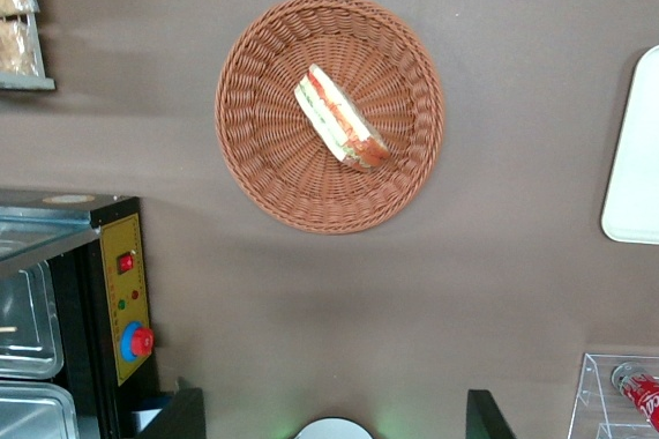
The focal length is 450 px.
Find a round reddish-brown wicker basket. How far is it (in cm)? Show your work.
Location: (267, 166)
Endpoints: (215, 113), (443, 113)
Size in the image = 443 - 215 = 228 px
Physical size: about 29.0 cm
Distance from the camera = focal length * physical size / size in the image = 450 * 29.0 / 228 = 57.2 cm
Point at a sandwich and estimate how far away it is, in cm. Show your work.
Location: (343, 119)
Endpoints: (301, 79), (374, 167)
Size in the image = sqrt((374 - 301)^2 + (167 - 79)^2) = 114 px
Physical size: about 14.4 cm
Distance from the camera = focal length * physical size / size in the image = 450 * 14.4 / 114 = 56.8 cm
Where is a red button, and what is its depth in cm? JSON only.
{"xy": [142, 341], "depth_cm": 64.9}
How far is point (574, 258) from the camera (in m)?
0.667
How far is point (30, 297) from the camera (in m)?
0.576
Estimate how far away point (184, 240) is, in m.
0.674
